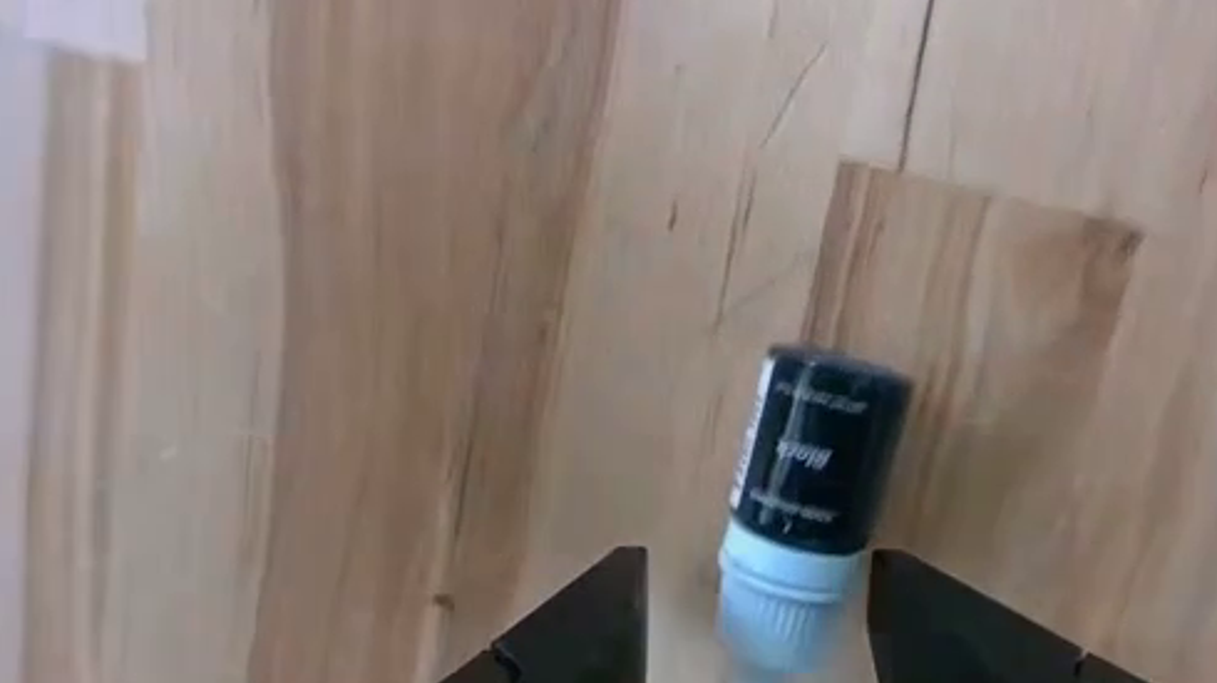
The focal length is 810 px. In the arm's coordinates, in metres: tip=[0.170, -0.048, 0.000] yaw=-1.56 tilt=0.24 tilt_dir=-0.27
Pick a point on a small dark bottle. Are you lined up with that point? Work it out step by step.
Small dark bottle: pixel (805, 483)
Spot straight below the gripper: (773, 592)
Error right in the image ≈ 0.002 m
Error up in the image ≈ 0.017 m
Image right, in the arm's axes = (cos(yaw), sin(yaw)) = (cos(-1.56), sin(-1.56)) = (0.011, -1.000)
Image up, in the arm's axes = (-sin(yaw), cos(yaw)) = (1.000, 0.011)
Move = error right × image right + error up × image up = 0.002 × (0.011, -1.000) + 0.017 × (1.000, 0.011) = (0.017, -0.002) m
New position = tip + move = (0.170, -0.048) + (0.017, -0.002) = (0.187, -0.050) m
Length of the move = √(0.017² + (-0.002)²) = 0.017 m
Lined up (within 0.02 m)? 0.017 < 0.02, so yes
